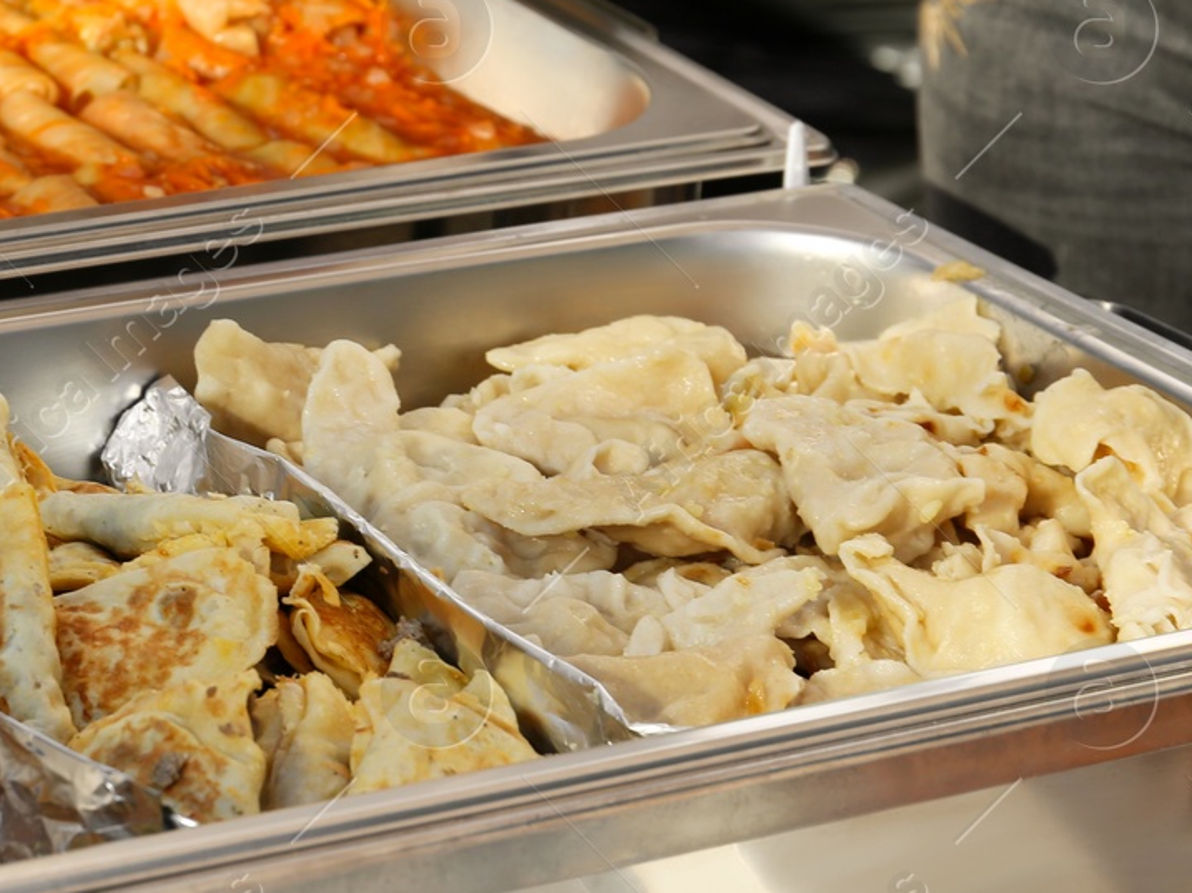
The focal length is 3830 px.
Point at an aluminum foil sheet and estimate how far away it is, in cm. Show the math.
Location: (406, 582)
Opposite edges: (135, 406), (635, 737)
Apparent size = √((635 - 135)² + (737 - 406)²) = 600 px
Physical size ≈ 14.8 cm
Depth = focal length × physical size / apparent size = 3830 × 14.8 / 600 = 94.5 cm
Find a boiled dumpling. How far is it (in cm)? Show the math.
Location: (650, 504)
Opposite edges: (464, 499), (787, 508)
Apparent size = √((787 - 464)² + (508 - 499)²) = 323 px
Physical size ≈ 8.2 cm
Depth = focal length × physical size / apparent size = 3830 × 8.2 / 323 = 97.2 cm
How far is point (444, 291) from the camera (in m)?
1.061
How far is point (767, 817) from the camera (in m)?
0.822
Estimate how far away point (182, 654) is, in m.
0.895
